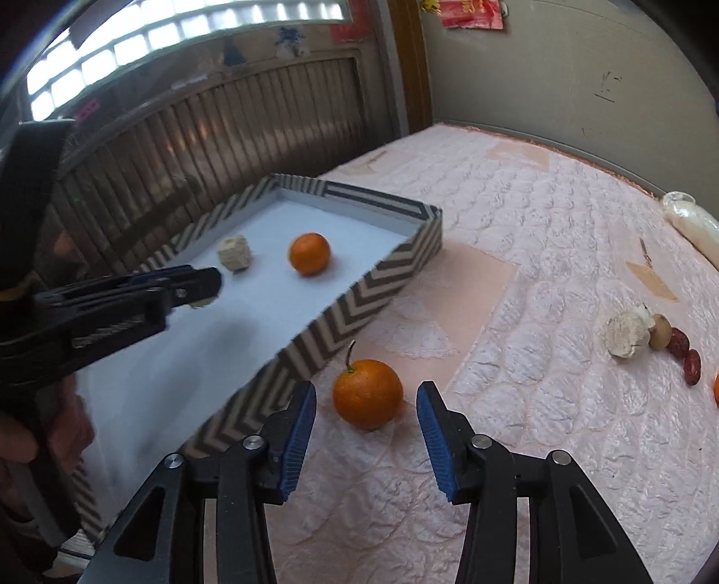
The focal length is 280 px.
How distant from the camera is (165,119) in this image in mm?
242

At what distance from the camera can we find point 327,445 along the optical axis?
12.7cm

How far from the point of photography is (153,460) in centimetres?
12.6

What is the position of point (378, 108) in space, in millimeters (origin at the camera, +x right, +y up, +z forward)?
(43, 510, 528)

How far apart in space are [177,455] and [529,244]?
0.262 metres

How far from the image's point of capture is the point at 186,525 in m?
0.046

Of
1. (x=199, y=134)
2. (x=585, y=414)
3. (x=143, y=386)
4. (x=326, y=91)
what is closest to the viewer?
(x=585, y=414)

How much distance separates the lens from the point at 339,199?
0.247 meters

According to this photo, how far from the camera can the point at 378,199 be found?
0.215 m

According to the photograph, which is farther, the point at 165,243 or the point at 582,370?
the point at 165,243

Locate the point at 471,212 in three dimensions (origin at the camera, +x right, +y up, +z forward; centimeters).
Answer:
(10.6, 10.3, 23.7)

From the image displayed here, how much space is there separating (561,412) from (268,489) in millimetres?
141

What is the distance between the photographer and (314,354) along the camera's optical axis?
0.476ft

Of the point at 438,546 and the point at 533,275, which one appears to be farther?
the point at 533,275

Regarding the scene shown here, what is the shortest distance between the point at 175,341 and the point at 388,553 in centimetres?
21.0

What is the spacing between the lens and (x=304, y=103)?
39.9 centimetres

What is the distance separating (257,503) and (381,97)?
29.50 inches
